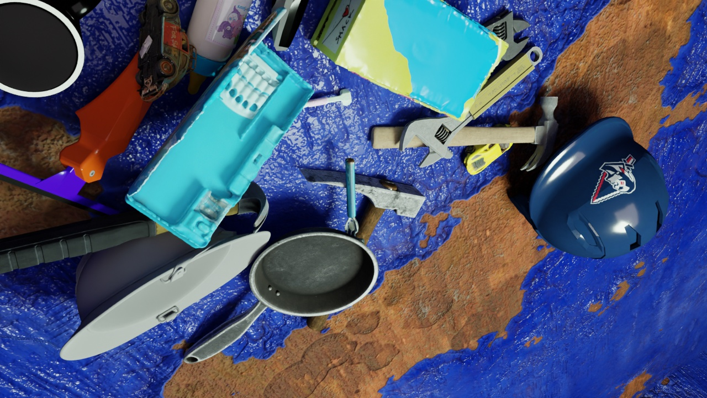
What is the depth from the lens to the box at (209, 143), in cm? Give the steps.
Edge pixels: (283, 10), (136, 210)
Actual size across the view ≈ 24.9 cm
Size in the image = √((283 - 136)² + (210 - 10)²) = 248 px
Focal length ≈ 510 px
Depth = focal length · actual size / size in the image = 510 · 24.9 / 248 = 51.2 cm
